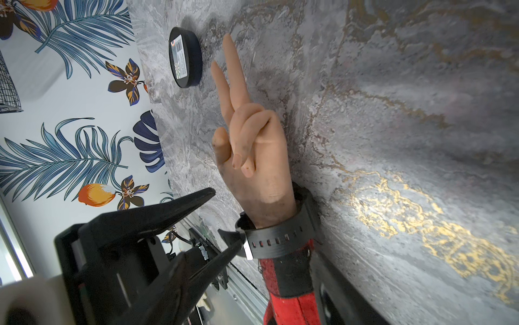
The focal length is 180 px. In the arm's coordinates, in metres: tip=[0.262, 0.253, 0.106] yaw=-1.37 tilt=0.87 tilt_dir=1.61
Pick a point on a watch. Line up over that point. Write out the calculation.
Watch: pixel (272, 241)
Where the gripper would land: (341, 195)
Gap right in the image ≈ -0.027 m
Gap up in the image ≈ -0.033 m
Image right, in the arm's axes = (cos(yaw), sin(yaw)) = (cos(-1.37), sin(-1.37)) = (0.199, -0.980)
Image up, in the arm's axes = (-sin(yaw), cos(yaw)) = (0.980, 0.199)
Move = gap right · image right + gap up · image up = -0.027 · (0.199, -0.980) + (-0.033) · (0.980, 0.199) = (-0.038, 0.020) m
Goal = tip + move = (0.262, 0.253) + (-0.038, 0.020) = (0.224, 0.273) m
Length of the move = √((-0.038)² + 0.020²) = 0.043 m
Lined up already (within 0.02 m)? 0.043 ≥ 0.02, so no
